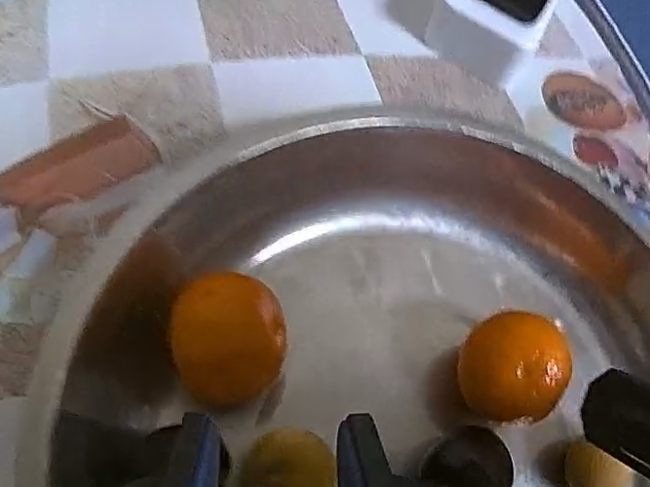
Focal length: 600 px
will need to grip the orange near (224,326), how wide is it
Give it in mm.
32 mm
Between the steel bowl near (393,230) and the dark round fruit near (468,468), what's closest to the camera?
The dark round fruit
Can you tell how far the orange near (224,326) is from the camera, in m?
0.159 m
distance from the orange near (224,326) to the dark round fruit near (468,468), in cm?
8.1 cm
